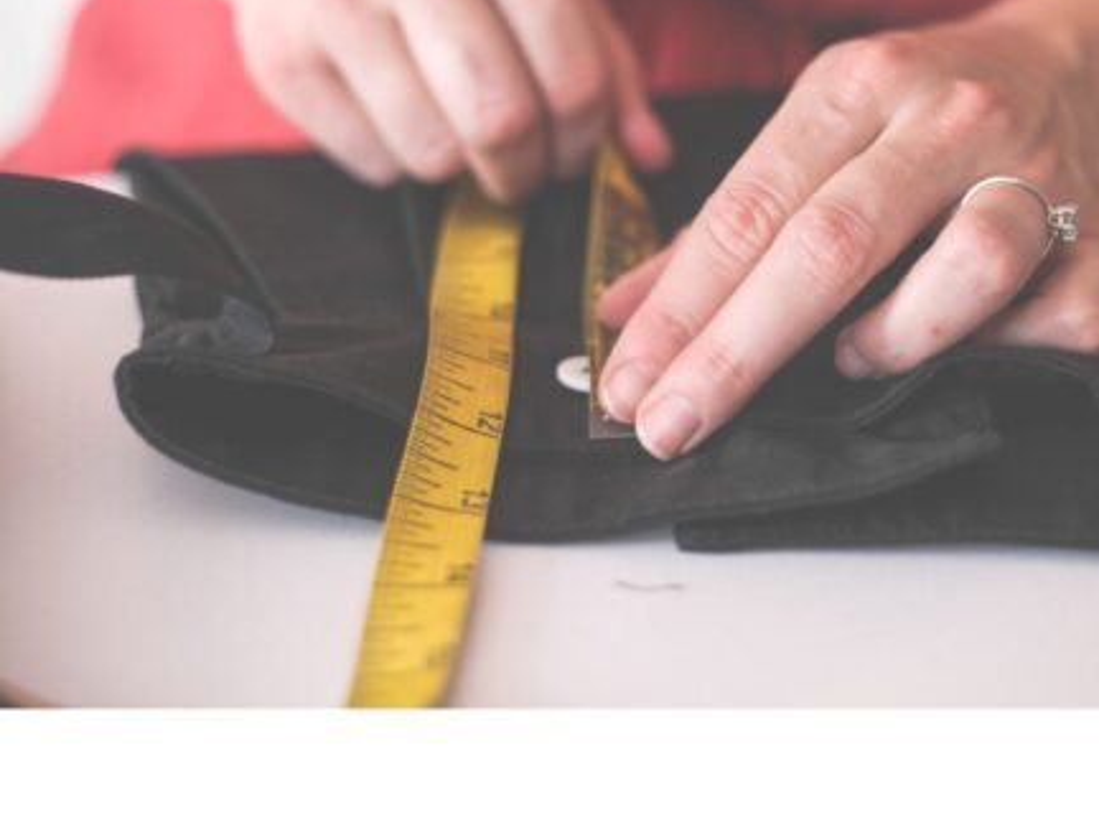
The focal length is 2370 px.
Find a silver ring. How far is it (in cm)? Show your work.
Position in the image: (1054, 212)
Edge pixels: (975, 182), (1077, 230)
Size in pixels = sqrt((1077 - 975)^2 + (230 - 182)^2) = 113 px
True size: about 2.1 cm
Distance from the camera = focal length * true size / size in pixels = 2370 * 2.1 / 113 = 44.0 cm
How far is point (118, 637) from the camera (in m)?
0.374
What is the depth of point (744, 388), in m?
0.411
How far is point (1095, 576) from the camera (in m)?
0.398
